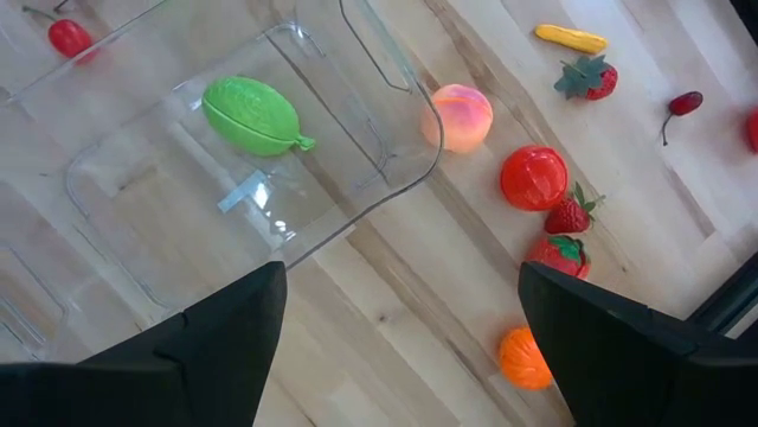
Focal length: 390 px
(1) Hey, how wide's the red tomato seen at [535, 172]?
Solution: 0.052 meters
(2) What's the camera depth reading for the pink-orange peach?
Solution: 0.288 meters
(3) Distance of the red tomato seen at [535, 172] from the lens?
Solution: 0.305 meters
